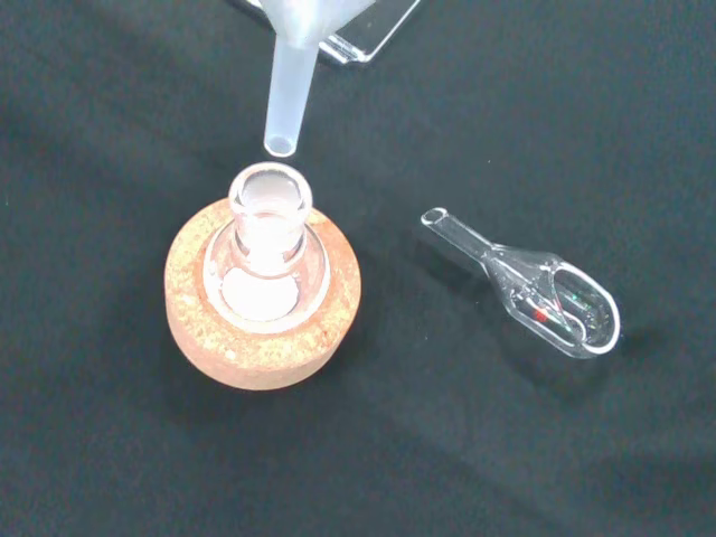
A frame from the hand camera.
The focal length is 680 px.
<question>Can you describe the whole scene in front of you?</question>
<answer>A clear glass flask sits in a round cork ring on a dark cloth, with a clear glass scoop-like piece with a narrow tube lying to its right. At the top, the translucent stem of a funnel points down towards the flask, and part of another clear object shows behind it.</answer>
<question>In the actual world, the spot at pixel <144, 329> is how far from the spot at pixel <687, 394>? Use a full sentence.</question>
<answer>Measured in 3D, the distance from the spot at pixel <144, 329> to the spot at pixel <687, 394> is 10.1 inches.</answer>
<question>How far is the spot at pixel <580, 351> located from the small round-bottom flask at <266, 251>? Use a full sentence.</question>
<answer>The small round-bottom flask at <266, 251> lies at a distance from the spot at pixel <580, 351> of about 6.4 inches.</answer>
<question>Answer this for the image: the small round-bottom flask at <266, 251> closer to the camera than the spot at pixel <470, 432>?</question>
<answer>Yes</answer>
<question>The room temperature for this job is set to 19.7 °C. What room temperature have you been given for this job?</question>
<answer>The room temperature is set to 19.7 °C.</answer>
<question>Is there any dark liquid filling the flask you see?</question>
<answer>No, it looks clear.</answer>
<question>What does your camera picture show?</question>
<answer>It shows a clear glass flask in a cork ring, a clear glass scoop-like piece and part of a translucent funnel over a dark cloth.</answer>
